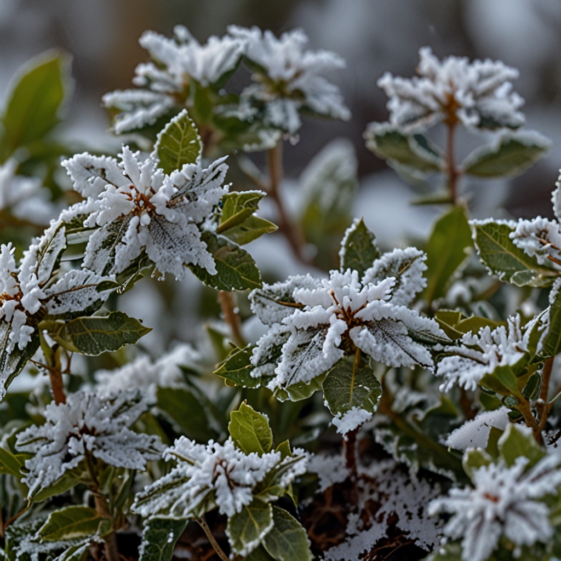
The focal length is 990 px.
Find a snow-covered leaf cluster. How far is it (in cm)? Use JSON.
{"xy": [87, 437], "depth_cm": 42.9}
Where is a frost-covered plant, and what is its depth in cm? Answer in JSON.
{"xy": [451, 109], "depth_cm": 55.6}
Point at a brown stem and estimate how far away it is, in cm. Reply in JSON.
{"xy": [276, 196], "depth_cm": 64.2}
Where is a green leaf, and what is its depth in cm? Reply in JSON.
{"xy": [96, 333], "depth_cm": 41.3}
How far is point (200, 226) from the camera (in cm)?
42.4
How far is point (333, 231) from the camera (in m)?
0.74
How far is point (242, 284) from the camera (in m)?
0.42
